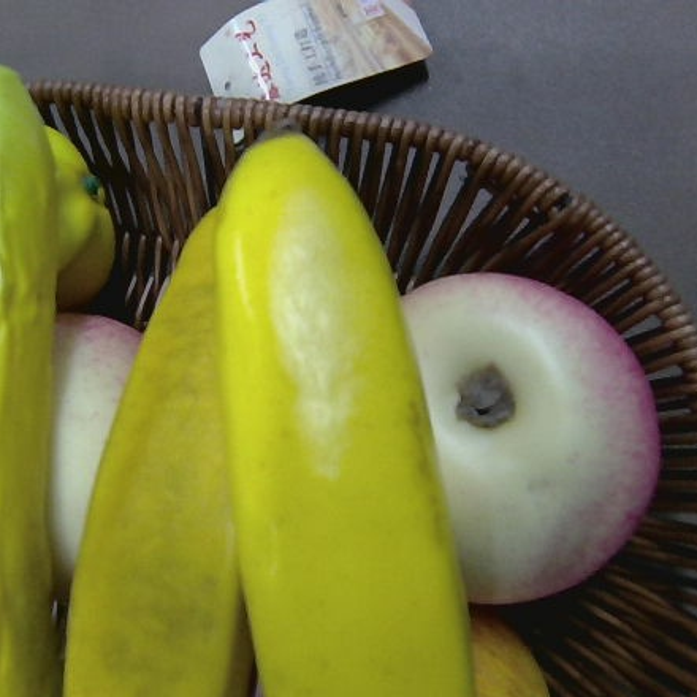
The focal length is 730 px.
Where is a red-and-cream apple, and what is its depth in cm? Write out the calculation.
Pixel: (540, 399)
Edge pixels: (511, 276), (580, 581)
Size in pixels = sqrt((580 - 511)**2 + (581 - 276)**2) = 313 px
True size ~ 7.1 cm
Distance from the camera = focal length * true size / size in pixels = 730 * 7.1 / 313 = 16.6 cm
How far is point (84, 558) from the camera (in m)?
0.15
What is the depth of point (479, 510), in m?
0.16
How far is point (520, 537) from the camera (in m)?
0.16
